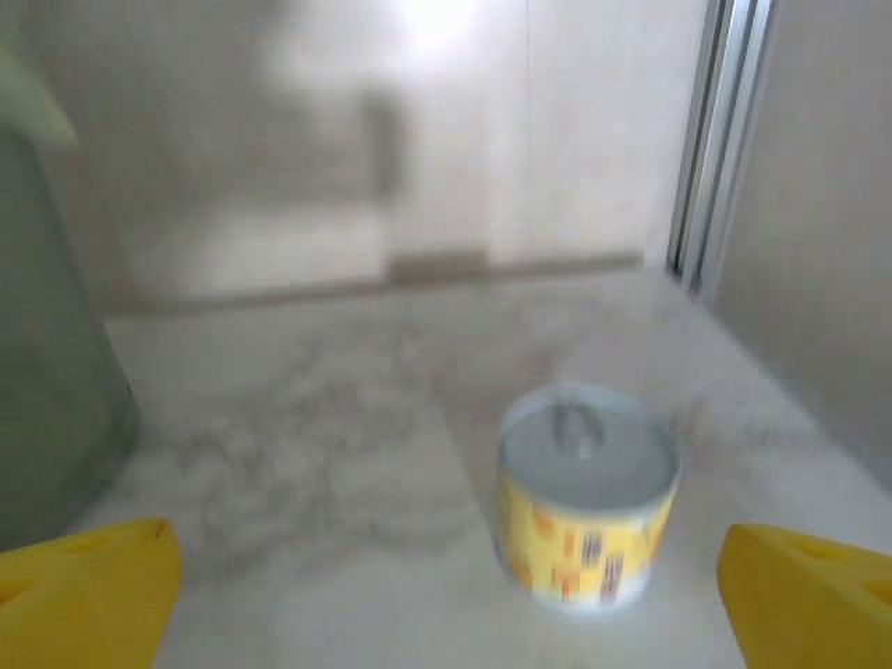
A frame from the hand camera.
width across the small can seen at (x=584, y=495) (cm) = 7.0
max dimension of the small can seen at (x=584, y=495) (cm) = 9.9
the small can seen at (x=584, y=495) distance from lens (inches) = 8.3
